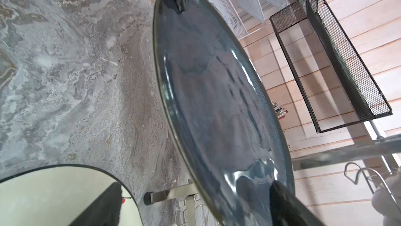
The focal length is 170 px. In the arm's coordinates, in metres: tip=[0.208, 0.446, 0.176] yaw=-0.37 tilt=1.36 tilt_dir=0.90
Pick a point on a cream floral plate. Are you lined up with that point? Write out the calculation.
Cream floral plate: pixel (41, 208)
Spot straight below the gripper: (193, 190)
Error right in the image ≈ -0.020 m
Error up in the image ≈ 0.006 m (measured in the arm's xy plane; from this camera angle, the point appears below the landing spot)
Image right, in the arm's axes = (cos(yaw), sin(yaw)) = (cos(-0.37), sin(-0.37)) = (0.932, -0.362)
Image up, in the arm's axes = (-sin(yaw), cos(yaw)) = (0.362, 0.932)
Move = error right × image right + error up × image up = -0.020 × (0.932, -0.362) + 0.006 × (0.362, 0.932) = (-0.016, 0.013) m
New position = tip + move = (0.208, 0.446) + (-0.016, 0.013) = (0.192, 0.459) m
Distance to move = √((-0.016)² + 0.013²) = 0.021 m
Lined up (within 0.02 m)? 0.021 ≥ 0.02, so no
